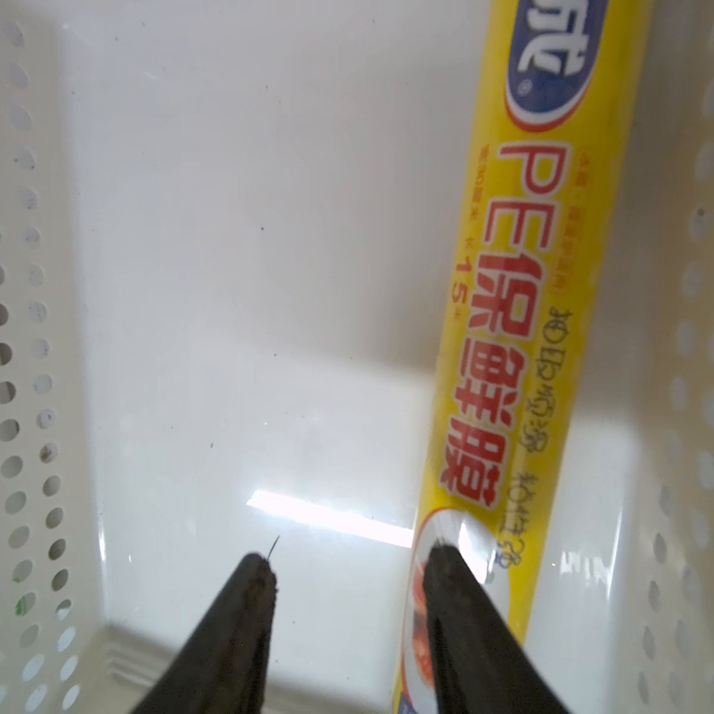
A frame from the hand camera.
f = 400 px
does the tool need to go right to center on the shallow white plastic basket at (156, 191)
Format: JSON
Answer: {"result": false}
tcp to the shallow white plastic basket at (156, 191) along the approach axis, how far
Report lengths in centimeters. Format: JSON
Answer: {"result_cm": 11.4}
